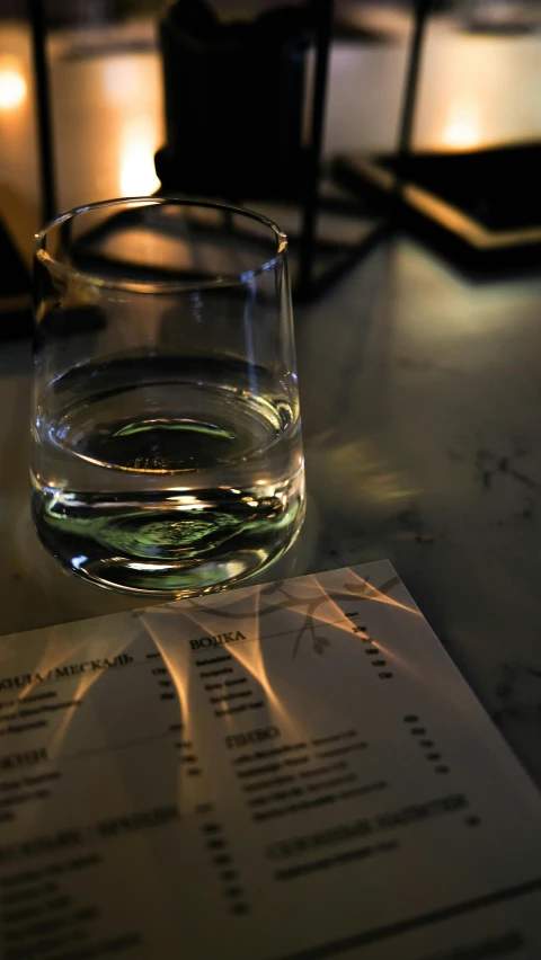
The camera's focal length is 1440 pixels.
The overall length of the glass base works out to 71 mm.
Lengthwise, the glass rim comes in at around 72 mm.
The clear glass tumbler lies at roughly 486 mm from the camera.
